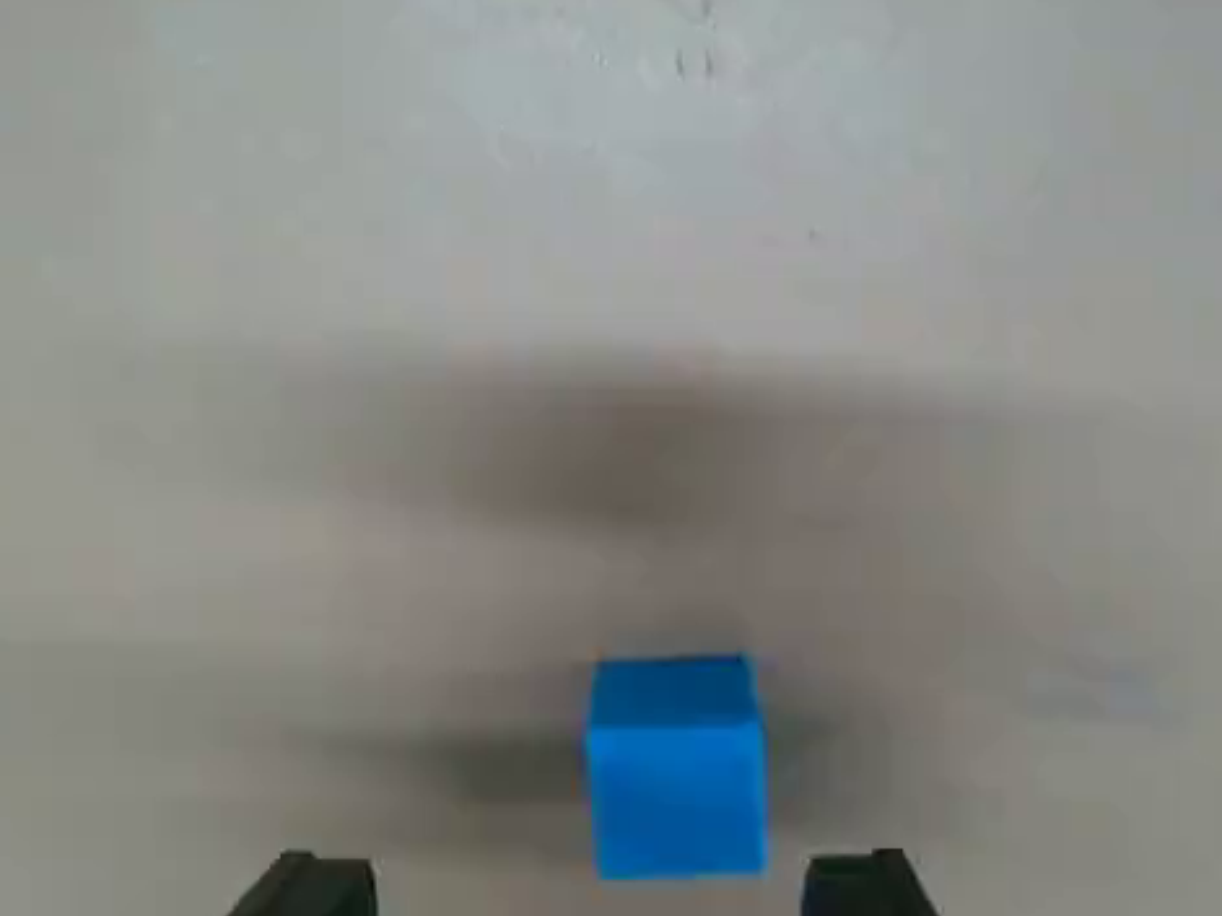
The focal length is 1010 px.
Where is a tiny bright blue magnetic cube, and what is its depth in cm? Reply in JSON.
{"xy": [673, 735], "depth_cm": 19.5}
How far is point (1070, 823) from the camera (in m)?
0.241
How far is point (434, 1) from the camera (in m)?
0.188
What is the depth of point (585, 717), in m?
0.232
